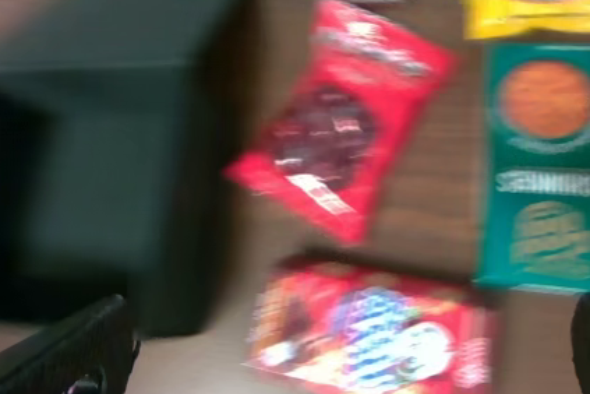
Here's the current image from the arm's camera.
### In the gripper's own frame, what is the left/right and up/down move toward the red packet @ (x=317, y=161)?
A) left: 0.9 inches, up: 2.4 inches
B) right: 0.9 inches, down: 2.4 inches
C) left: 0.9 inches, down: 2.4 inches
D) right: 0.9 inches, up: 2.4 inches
C

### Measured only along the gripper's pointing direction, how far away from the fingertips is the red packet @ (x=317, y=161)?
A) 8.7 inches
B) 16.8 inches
A

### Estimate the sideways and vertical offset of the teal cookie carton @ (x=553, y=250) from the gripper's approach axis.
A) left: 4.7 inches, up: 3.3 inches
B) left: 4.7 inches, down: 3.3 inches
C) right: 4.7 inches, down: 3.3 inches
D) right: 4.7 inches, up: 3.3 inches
C

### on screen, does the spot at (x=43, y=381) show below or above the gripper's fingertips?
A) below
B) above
A

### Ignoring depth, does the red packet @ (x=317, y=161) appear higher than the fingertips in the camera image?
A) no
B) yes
B

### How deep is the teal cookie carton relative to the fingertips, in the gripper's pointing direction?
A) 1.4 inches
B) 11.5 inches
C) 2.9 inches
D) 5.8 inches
D

